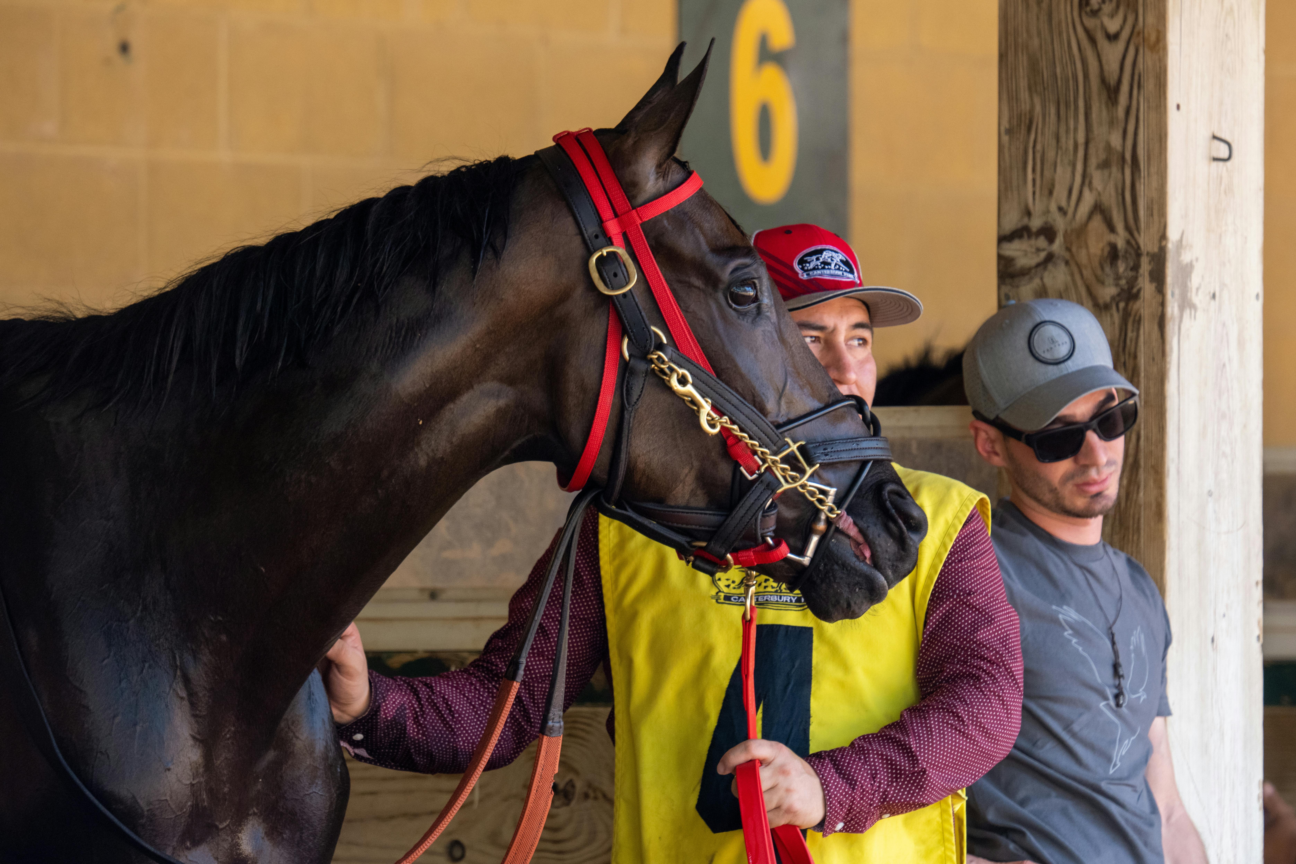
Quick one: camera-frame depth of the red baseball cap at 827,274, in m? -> 2.0 metres
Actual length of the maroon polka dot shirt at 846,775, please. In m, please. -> 0.7 metres
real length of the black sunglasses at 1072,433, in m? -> 0.2 metres
